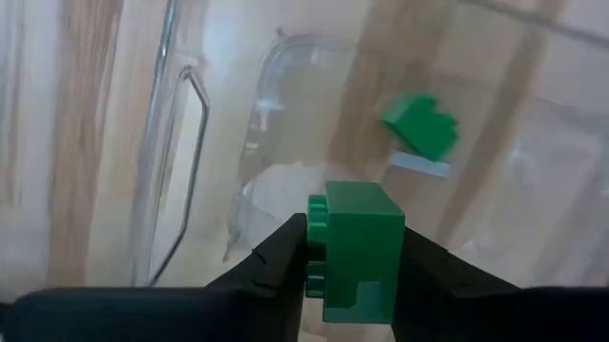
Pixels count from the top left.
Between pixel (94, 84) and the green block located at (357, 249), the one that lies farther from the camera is pixel (94, 84).
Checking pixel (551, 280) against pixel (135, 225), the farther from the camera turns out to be pixel (551, 280).
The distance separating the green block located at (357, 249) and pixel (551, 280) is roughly 0.247 m.
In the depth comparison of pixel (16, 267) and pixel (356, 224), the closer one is pixel (356, 224).
